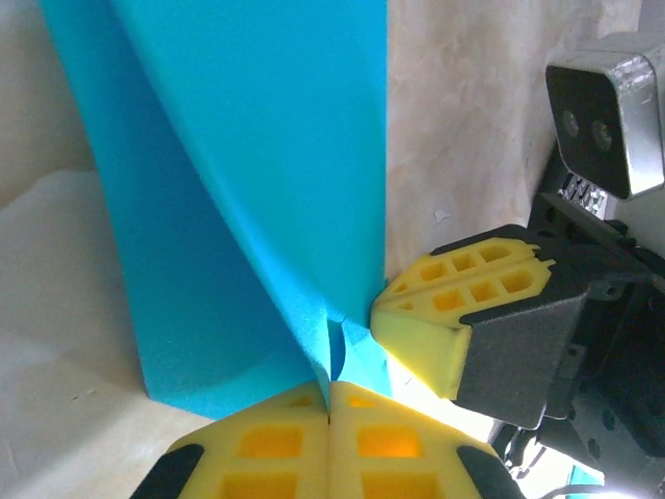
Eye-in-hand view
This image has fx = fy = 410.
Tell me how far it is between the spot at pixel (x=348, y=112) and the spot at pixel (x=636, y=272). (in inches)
4.0 inches
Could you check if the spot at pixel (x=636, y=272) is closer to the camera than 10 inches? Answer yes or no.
yes
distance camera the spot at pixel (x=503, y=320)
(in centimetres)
12.4 centimetres
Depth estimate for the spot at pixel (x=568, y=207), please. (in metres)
0.167 metres
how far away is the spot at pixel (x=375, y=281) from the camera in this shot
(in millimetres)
155 millimetres
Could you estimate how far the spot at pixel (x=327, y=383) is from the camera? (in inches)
3.4 inches
